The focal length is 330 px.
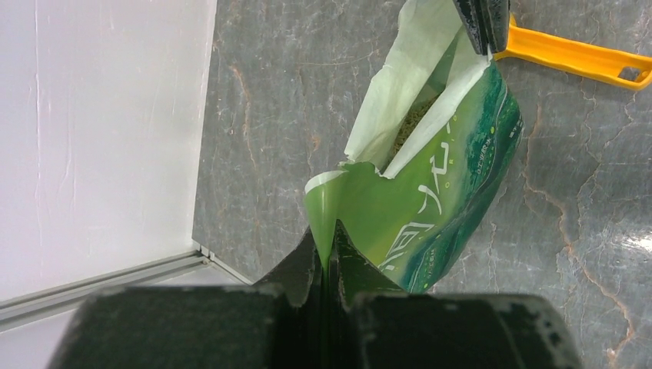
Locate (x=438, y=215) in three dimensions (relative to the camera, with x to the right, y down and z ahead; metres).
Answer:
(0.066, 0.019, 0.205)

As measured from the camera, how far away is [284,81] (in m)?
0.494

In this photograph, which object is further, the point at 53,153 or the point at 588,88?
the point at 53,153

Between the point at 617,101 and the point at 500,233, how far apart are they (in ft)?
0.501

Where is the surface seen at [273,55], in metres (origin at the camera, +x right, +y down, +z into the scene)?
(-0.088, -0.196, 0.502)

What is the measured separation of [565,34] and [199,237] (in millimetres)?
641

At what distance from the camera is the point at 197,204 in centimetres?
65.2

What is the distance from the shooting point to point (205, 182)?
62.9 cm

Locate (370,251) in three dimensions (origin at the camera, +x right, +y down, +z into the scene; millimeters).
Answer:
(19, 33, 163)

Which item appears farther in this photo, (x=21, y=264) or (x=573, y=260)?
(x=21, y=264)

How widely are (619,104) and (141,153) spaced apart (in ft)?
2.083

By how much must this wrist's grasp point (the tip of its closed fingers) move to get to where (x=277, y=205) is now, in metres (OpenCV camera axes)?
(-0.082, 0.013, 0.374)

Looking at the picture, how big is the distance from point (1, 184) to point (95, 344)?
57.7 centimetres

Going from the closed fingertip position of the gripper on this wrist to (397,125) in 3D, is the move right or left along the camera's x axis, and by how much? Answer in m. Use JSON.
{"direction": "right", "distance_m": 0.035}

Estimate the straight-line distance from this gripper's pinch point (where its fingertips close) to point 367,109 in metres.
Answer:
0.060

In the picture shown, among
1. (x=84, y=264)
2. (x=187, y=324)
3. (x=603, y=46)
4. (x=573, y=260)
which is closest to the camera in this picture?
(x=187, y=324)

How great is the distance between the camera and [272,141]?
1.701ft

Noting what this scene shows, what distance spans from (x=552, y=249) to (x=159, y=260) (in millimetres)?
649

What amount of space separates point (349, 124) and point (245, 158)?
8.27 inches

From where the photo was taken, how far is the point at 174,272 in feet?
2.145

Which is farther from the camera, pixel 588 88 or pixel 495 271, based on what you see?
pixel 495 271

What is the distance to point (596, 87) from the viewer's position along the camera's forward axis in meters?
0.287

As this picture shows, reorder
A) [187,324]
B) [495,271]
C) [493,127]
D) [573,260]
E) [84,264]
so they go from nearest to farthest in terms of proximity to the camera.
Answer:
[187,324], [493,127], [573,260], [495,271], [84,264]

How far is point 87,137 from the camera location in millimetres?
493

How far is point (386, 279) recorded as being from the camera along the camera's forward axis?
0.275ft

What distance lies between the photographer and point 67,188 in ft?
1.616

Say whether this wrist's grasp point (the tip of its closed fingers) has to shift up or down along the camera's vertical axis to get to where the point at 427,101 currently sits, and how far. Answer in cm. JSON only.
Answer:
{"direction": "up", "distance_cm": 6.3}
